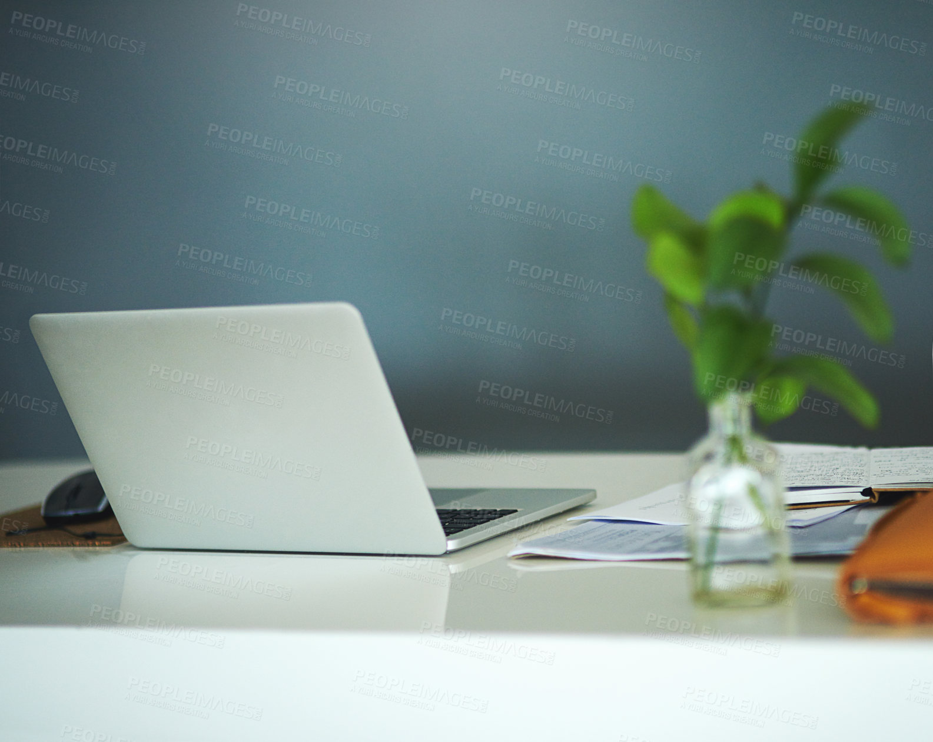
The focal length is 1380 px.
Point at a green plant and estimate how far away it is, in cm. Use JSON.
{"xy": [744, 272], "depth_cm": 85.5}
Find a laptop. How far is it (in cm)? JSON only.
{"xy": [258, 433], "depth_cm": 110.3}
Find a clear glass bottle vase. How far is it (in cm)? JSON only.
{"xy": [736, 512], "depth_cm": 91.0}
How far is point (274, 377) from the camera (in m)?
1.073
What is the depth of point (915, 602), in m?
0.863
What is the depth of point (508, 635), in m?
0.897
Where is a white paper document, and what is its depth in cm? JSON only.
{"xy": [676, 539], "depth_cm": 109.8}
